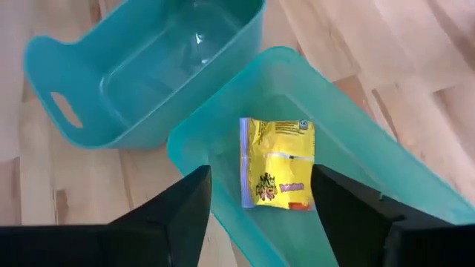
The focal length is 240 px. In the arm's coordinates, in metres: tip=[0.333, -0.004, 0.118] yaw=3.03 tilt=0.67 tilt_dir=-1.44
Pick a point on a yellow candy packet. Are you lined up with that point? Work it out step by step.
Yellow candy packet: at (276, 163)
Going straight down, the gripper lands at: (276, 188)
Offset right in the picture ≈ 0.001 m
Offset up in the picture ≈ 0.021 m
Picture right, in the arm's axes = (cos(yaw), sin(yaw)) = (cos(3.03), sin(3.03)) = (-0.994, 0.111)
Picture up, in the arm's axes = (-sin(yaw), cos(yaw)) = (-0.111, -0.994)
Move = offset right · picture right + offset up · picture up = 0.001 · (-0.994, 0.111) + 0.021 · (-0.111, -0.994) = (-0.003, -0.021) m
Target = tip + move = (0.333, -0.004) + (-0.003, -0.021) = (0.330, -0.025) m
Length of the move = √((-0.003)² + (-0.021)²) = 0.021 m
Lined up (within 0.02 m)? 0.021 ≥ 0.02, so no
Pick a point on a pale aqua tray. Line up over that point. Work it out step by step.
Pale aqua tray: at (356, 149)
Going straight down, the gripper lands at: (276, 188)
Offset right in the picture ≈ 0.071 m
Offset up in the picture ≈ 0.033 m
Picture right, in the arm's axes = (cos(yaw), sin(yaw)) = (cos(3.03), sin(3.03)) = (-0.994, 0.111)
Picture up, in the arm's axes = (-sin(yaw), cos(yaw)) = (-0.111, -0.994)
Move = offset right · picture right + offset up · picture up = 0.071 · (-0.994, 0.111) + 0.033 · (-0.111, -0.994) = (-0.074, -0.025) m
Target = tip + move = (0.333, -0.004) + (-0.074, -0.025) = (0.259, -0.029) m
Length of the move = √((-0.074)² + (-0.025)²) = 0.078 m
Already lined up (within 0.02 m)? 0.078 ≥ 0.02, so no
